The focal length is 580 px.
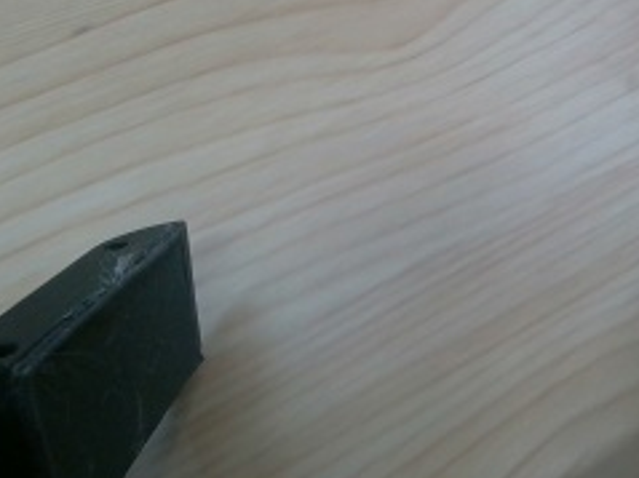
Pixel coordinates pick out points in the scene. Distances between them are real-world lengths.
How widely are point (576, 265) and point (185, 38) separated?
0.317ft

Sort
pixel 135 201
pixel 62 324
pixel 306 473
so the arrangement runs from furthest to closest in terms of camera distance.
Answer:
1. pixel 135 201
2. pixel 306 473
3. pixel 62 324

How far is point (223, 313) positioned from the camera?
0.345 ft

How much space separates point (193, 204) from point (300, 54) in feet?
0.134

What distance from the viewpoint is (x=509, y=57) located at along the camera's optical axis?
0.120 m

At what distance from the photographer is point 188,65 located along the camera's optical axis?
0.428 feet

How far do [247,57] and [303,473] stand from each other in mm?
86

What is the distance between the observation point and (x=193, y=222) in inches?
4.47

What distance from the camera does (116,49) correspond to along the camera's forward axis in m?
0.135

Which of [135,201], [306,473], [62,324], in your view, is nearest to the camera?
[62,324]

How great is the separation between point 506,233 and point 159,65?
8.3cm

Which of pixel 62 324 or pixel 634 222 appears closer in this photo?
pixel 62 324

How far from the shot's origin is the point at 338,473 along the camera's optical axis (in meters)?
0.091

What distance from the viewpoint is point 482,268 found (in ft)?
0.331

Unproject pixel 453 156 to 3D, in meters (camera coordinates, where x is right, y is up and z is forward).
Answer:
(0.026, 0.016, 0.111)

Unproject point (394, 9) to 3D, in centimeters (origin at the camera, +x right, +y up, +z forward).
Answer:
(1.7, 5.2, 13.0)

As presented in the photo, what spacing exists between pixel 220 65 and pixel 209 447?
0.078m

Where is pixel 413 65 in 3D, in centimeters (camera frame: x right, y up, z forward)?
(2.0, 3.7, 12.2)

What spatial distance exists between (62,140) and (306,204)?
53 millimetres

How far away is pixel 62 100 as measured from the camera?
13.1cm

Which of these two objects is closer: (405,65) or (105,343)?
(105,343)

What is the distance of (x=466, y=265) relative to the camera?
0.333 ft

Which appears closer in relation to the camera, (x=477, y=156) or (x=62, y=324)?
(x=62, y=324)
